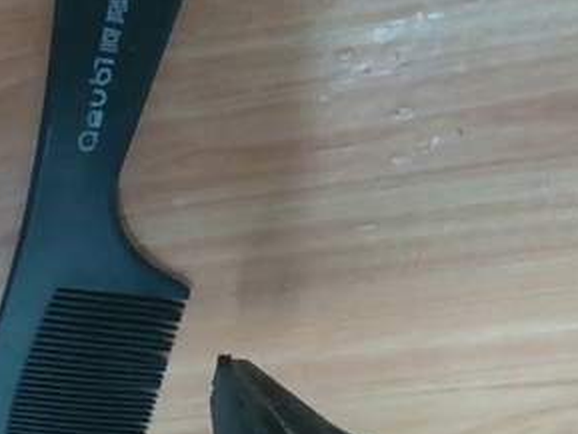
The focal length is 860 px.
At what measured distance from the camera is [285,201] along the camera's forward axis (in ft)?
0.484

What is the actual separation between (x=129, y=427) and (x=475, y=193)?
0.082 metres

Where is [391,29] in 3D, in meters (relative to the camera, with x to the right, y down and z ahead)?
(0.014, -0.027, 0.131)

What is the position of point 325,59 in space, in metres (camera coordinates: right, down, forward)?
(0.004, -0.023, 0.132)

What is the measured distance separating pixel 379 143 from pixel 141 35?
0.139 ft

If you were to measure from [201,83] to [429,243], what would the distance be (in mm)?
52

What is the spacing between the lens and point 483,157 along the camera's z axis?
149 mm

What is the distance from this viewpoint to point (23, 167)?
5.28 inches

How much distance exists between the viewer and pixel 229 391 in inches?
4.99

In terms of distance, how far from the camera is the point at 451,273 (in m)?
0.164

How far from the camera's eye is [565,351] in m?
0.182

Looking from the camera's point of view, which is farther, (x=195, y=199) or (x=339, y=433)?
(x=195, y=199)

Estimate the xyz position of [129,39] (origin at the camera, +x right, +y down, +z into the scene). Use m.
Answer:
(-0.023, -0.026, 0.123)

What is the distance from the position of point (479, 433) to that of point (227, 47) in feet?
0.361

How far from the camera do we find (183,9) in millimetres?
123

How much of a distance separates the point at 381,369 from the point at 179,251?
5.2 centimetres

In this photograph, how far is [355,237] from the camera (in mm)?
155

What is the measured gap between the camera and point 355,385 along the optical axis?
180 millimetres
